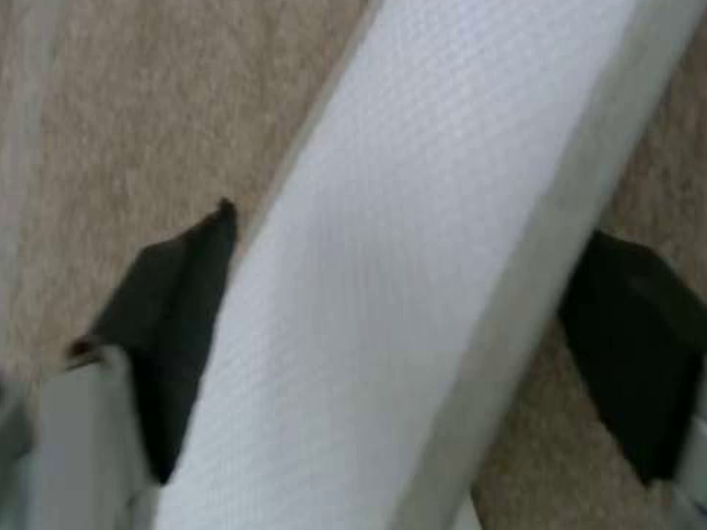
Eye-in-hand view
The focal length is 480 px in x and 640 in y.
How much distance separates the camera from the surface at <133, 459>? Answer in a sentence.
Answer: From the lens, the surface at <133, 459> is about 0.080 m away.
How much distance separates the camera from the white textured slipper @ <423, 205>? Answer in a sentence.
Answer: From the lens, the white textured slipper @ <423, 205> is about 0.141 m away.
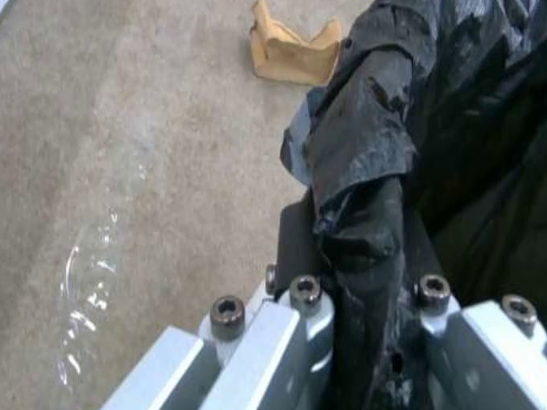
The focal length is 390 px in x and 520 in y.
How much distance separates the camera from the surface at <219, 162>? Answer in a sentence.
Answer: From the lens, the surface at <219, 162> is about 0.563 m away.
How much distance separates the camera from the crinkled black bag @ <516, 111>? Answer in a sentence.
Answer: From the lens, the crinkled black bag @ <516, 111> is about 0.166 m away.
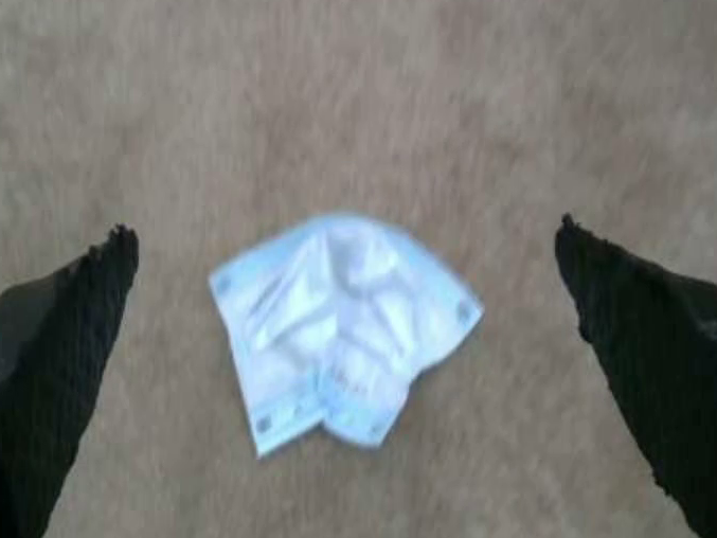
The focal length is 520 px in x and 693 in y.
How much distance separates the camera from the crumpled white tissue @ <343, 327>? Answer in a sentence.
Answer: From the lens, the crumpled white tissue @ <343, 327> is about 0.267 m away.
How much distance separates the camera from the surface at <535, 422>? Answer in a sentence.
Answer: From the lens, the surface at <535, 422> is about 0.271 m away.
